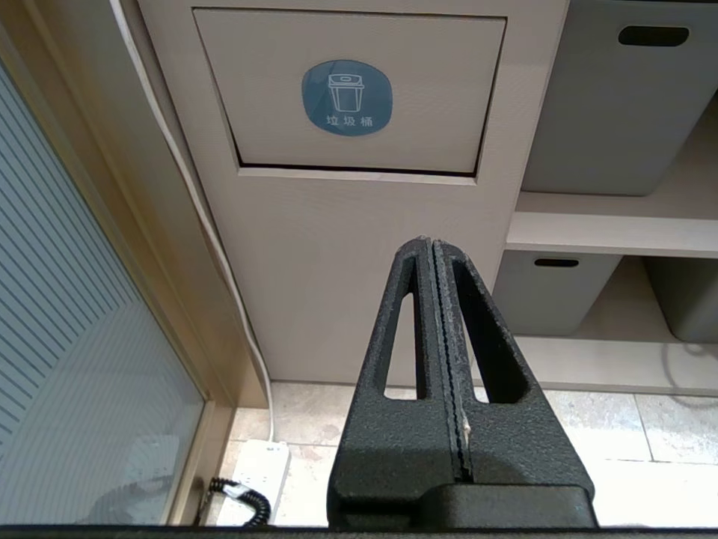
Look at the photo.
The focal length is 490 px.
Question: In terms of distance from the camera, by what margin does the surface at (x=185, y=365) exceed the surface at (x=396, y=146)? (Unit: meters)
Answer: Roughly 0.245 m.

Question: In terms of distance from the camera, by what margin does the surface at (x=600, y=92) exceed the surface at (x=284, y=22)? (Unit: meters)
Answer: Roughly 0.128 m.

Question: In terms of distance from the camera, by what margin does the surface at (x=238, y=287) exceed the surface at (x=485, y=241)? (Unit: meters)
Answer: Roughly 0.150 m.

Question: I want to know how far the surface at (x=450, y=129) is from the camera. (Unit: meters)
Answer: Roughly 0.562 m.

